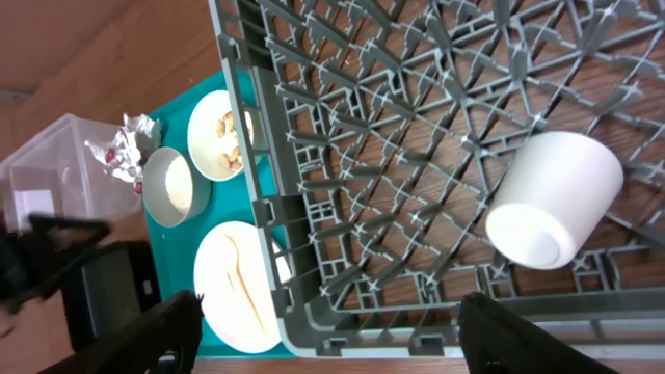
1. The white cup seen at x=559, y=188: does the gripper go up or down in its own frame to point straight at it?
Down
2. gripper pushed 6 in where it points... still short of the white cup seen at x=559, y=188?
No
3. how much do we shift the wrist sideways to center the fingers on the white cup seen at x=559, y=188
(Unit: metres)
Right by 0.151 m
